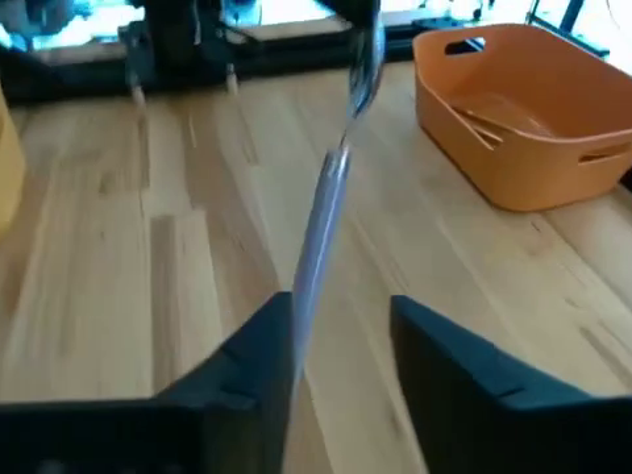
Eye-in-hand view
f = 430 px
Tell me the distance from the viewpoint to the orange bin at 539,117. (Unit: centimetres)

The depth is 44.3 centimetres.

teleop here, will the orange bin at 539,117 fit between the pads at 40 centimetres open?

Yes.

